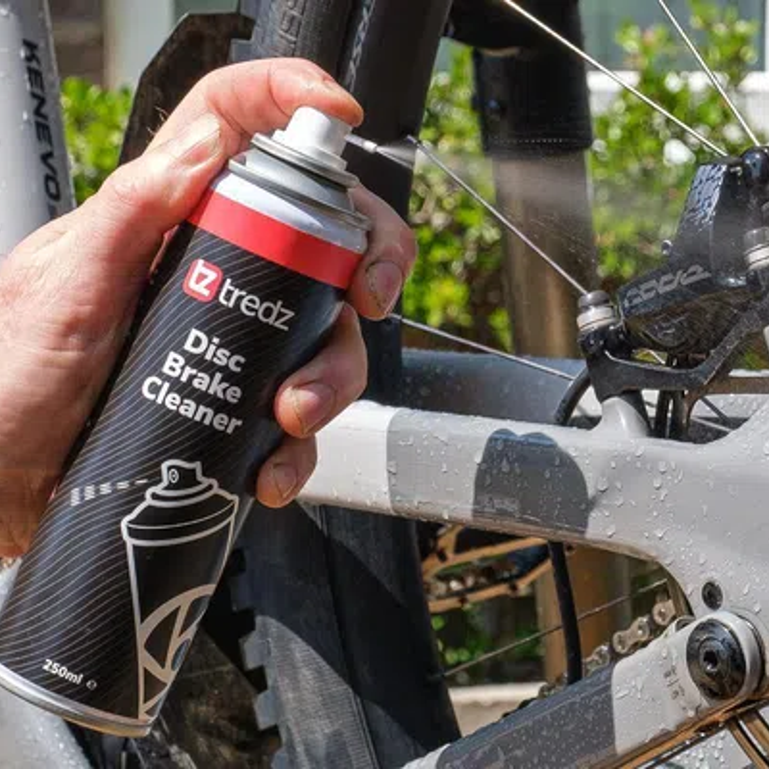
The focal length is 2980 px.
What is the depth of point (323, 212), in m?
0.85
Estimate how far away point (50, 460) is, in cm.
89.8
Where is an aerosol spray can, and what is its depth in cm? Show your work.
Location: (181, 433)
Edges: (54, 710), (325, 116)
Size in pixels = √((325 - 54)² + (710 - 116)²) = 653 px
Actual size ≈ 19.0 cm
Distance from the camera = focal length · actual size / size in pixels = 2980 · 19.0 / 653 = 86.7 cm
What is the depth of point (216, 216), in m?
0.86
